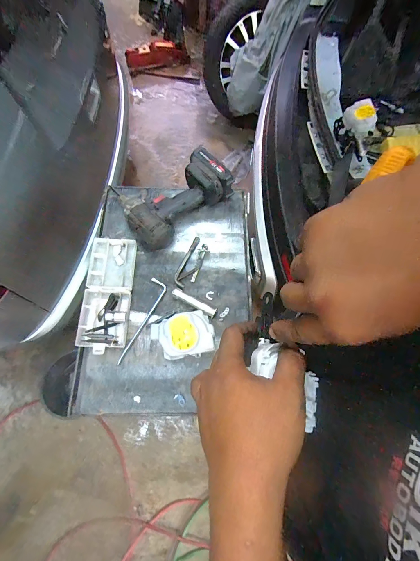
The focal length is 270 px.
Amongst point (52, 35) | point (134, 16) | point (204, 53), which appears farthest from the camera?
point (134, 16)

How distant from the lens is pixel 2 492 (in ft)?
3.692

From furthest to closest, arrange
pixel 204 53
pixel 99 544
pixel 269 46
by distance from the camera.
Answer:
pixel 204 53 > pixel 269 46 > pixel 99 544

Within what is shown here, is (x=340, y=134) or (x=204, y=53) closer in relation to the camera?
(x=340, y=134)

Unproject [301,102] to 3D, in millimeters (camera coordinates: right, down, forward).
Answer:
(345, -669, 1015)

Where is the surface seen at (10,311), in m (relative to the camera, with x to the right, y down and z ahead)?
(-0.680, 0.107, 0.919)

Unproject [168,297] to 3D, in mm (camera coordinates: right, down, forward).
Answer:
(-84, 33, 541)

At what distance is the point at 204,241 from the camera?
1.912 ft

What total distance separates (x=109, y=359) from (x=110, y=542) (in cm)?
105.6

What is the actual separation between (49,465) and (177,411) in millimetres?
1091

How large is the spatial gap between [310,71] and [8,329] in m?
1.431

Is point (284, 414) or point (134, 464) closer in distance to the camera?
point (284, 414)

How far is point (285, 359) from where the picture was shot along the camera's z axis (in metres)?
0.235

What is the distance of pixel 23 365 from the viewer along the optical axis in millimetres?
1362

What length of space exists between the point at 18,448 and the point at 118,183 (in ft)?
4.661

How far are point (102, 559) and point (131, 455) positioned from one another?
340 mm

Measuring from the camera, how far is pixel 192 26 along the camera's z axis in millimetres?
1716

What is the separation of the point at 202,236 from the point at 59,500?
1290 mm

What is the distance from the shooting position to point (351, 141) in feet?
2.853

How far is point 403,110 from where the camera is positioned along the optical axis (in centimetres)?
120.3

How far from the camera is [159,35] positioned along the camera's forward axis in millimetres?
1970

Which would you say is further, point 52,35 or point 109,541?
point 109,541

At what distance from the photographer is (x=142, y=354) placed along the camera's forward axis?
50.0 cm
